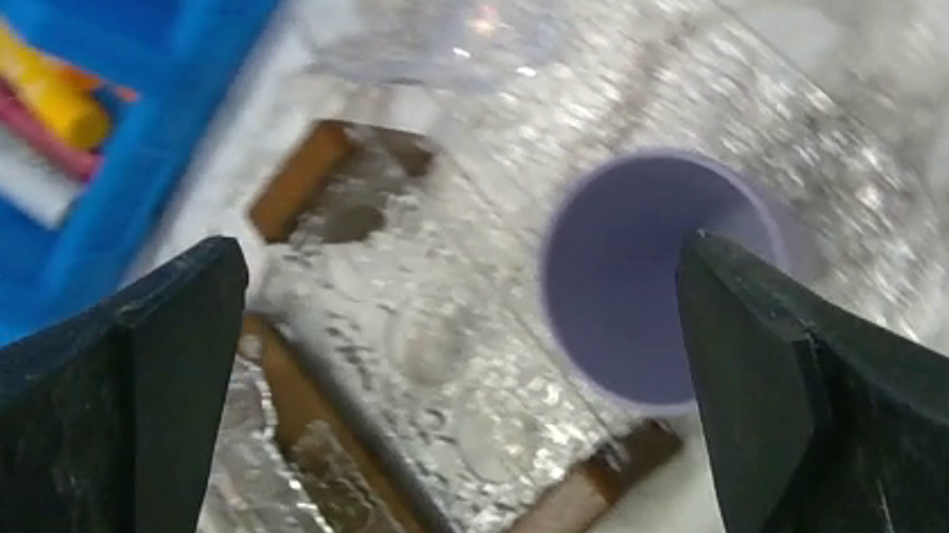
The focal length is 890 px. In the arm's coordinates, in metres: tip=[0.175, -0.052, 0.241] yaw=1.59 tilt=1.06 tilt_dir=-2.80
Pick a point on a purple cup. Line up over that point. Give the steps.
Purple cup: at (620, 229)
Where the gripper would land: (764, 234)
Gap right in the picture ~ -0.029 m
Gap up in the picture ~ 0.004 m
Picture right, in the arm's axes = (cos(yaw), sin(yaw)) = (cos(1.59), sin(1.59)) = (-0.019, 1.000)
Picture up, in the arm's axes = (-sin(yaw), cos(yaw)) = (-1.000, -0.019)
Move = gap right * picture right + gap up * picture up = -0.029 * (-0.019, 1.000) + 0.004 * (-1.000, -0.019) = (-0.003, -0.029) m
Target = tip + move = (0.175, -0.052) + (-0.003, -0.029) = (0.172, -0.081) m
Length of the move = sqrt((-0.003)**2 + (-0.029)**2) = 0.029 m
Already lined up (within 0.02 m)? 0.029 >= 0.02, so no
